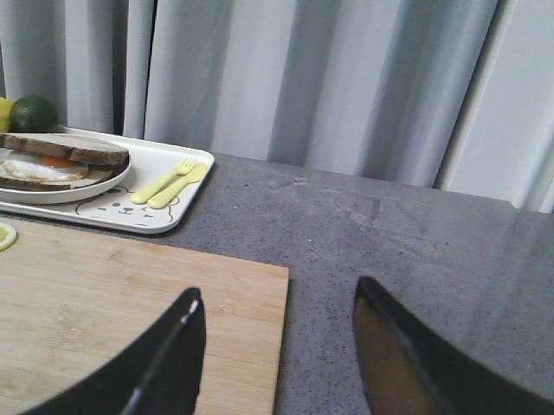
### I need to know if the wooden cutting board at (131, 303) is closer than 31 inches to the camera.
yep

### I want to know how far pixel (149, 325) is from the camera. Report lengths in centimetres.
35.0

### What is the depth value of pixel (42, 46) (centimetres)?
74.8

